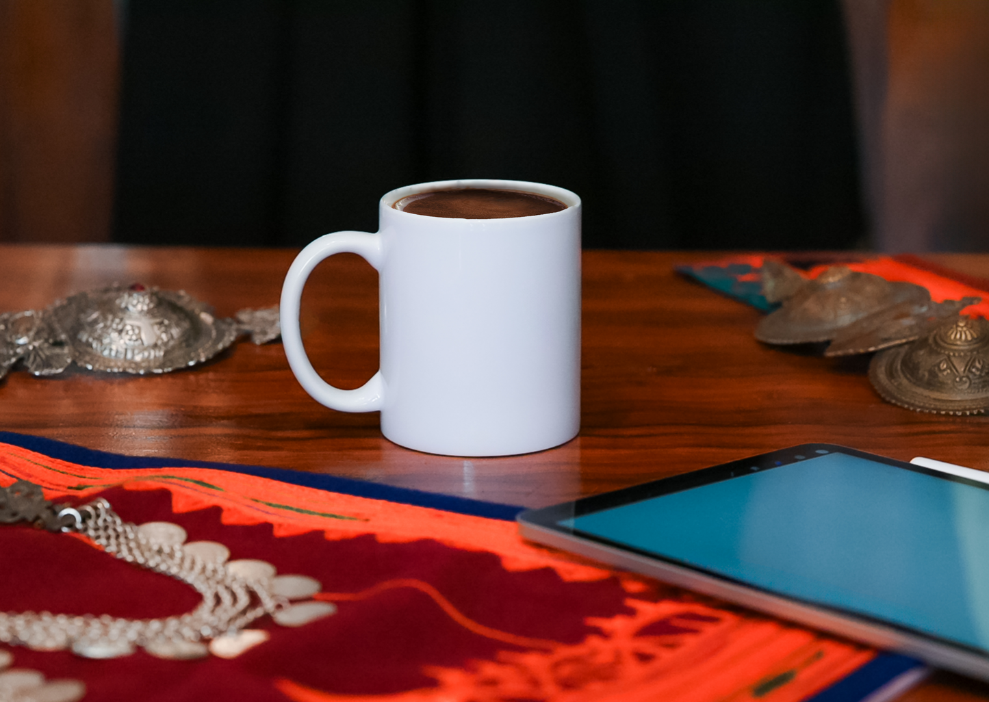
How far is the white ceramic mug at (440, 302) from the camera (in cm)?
93.4
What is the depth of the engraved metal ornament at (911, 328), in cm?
103.0
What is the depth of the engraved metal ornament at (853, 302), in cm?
106.1
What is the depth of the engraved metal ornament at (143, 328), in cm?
104.1
